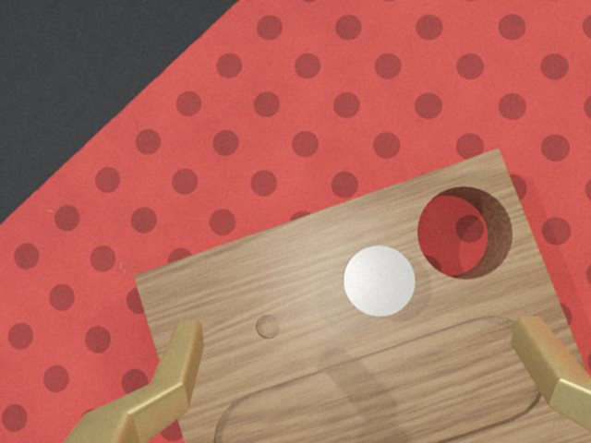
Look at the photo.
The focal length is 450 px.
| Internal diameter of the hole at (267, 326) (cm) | 1.1cm |
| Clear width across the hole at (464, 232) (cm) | 4.3cm |
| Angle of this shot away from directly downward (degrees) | 6° |
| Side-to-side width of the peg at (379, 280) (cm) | 3.1cm |
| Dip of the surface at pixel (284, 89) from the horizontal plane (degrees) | 0° |
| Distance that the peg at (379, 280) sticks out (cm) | 1.1cm |
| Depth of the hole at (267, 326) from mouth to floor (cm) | 0.3cm |
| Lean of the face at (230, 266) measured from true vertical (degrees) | 90° |
